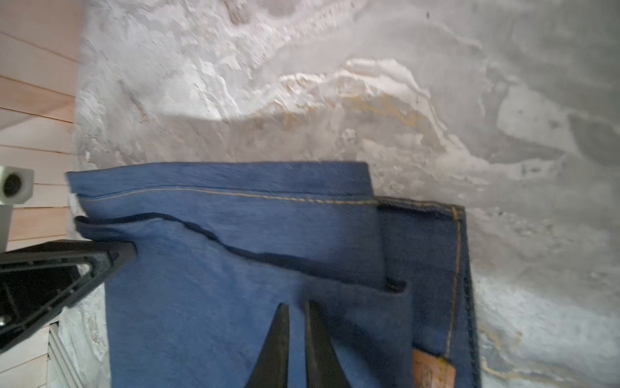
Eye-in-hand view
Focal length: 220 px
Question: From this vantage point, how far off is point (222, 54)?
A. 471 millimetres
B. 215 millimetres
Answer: B

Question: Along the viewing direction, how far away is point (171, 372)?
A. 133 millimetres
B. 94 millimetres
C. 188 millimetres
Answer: C

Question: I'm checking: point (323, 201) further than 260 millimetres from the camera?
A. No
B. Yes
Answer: A

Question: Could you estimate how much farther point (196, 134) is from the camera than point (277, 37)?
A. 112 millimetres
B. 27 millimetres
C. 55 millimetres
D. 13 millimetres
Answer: C

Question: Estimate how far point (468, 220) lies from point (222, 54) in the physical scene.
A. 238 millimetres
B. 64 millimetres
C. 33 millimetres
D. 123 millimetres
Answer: A

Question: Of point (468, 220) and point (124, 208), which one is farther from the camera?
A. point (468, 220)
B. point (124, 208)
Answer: B

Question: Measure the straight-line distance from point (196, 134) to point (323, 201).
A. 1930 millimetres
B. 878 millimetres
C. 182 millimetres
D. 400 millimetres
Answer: C

